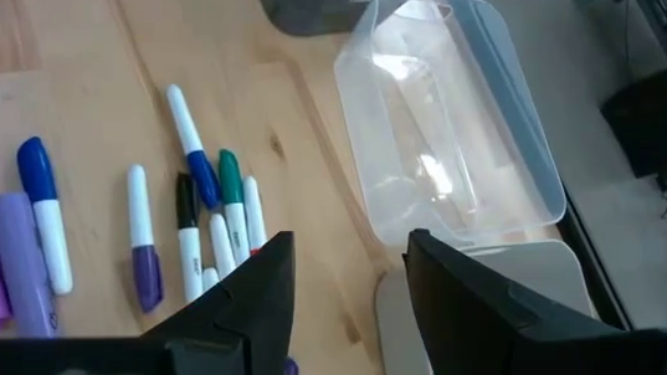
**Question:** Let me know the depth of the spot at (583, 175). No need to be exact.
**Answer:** 1988 millimeters

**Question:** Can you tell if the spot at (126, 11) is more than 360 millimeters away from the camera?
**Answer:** no

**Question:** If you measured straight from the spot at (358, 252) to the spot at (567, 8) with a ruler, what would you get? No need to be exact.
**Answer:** 2690 millimeters

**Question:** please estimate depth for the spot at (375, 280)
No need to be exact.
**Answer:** 317 millimeters

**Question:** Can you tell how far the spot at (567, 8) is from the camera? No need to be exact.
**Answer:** 2381 millimeters

